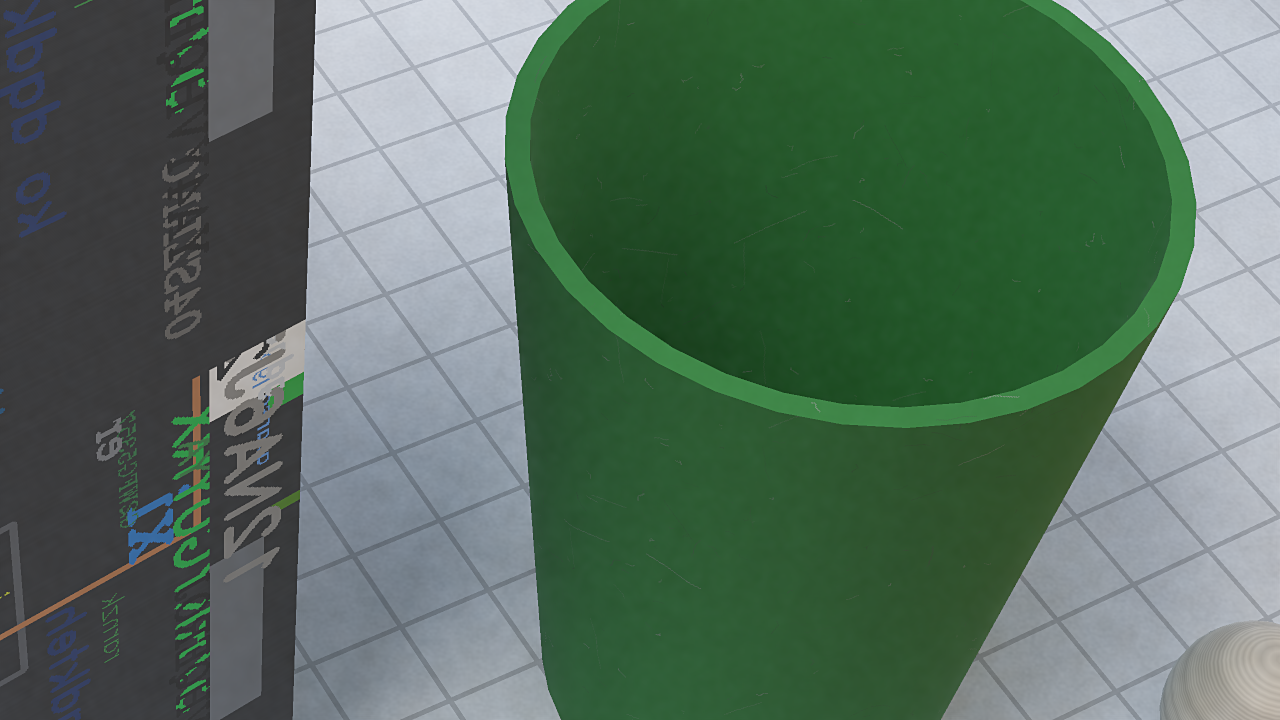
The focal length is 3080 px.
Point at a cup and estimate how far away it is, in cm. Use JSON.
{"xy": [826, 278], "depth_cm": 43.2}
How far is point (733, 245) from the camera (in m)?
0.427
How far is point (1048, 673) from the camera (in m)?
0.450
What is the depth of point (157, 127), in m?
0.309
